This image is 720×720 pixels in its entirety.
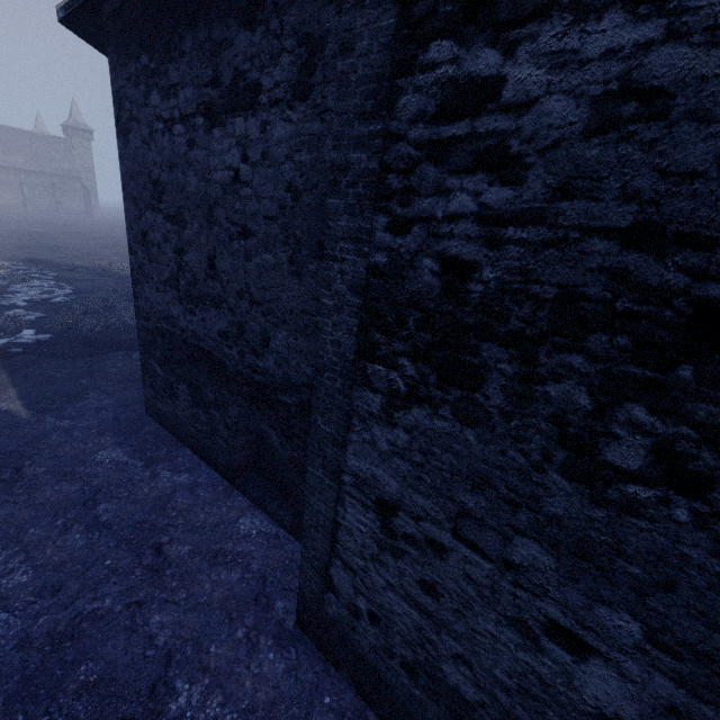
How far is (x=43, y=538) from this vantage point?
16.6 ft

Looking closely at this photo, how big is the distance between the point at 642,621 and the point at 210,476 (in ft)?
20.9

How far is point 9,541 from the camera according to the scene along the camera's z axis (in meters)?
4.94

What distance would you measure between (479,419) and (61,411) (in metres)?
9.35

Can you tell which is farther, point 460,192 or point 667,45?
point 460,192

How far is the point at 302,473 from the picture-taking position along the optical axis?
4.99m

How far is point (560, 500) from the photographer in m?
2.04

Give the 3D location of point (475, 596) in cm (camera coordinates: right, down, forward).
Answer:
(82, 168, 256)

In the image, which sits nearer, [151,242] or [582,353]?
[582,353]

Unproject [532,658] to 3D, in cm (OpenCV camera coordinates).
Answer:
(113, 196, 236)

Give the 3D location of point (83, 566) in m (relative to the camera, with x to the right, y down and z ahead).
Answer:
(-3.63, 2.71, 4.73)

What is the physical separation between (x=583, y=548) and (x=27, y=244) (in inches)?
1597

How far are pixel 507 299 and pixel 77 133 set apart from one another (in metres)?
93.3

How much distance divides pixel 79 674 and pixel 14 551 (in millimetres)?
2191

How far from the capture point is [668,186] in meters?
1.50

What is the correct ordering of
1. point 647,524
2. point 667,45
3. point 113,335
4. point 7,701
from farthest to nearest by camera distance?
point 113,335 > point 7,701 > point 647,524 > point 667,45

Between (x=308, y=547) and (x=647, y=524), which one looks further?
(x=308, y=547)

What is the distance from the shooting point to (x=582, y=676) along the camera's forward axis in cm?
216

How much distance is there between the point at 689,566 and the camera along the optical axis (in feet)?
5.63

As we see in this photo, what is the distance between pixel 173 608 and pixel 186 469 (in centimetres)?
268

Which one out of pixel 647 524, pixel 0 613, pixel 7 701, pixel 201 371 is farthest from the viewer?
pixel 201 371

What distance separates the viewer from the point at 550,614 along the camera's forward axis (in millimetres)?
2217

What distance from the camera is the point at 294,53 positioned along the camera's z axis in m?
3.45
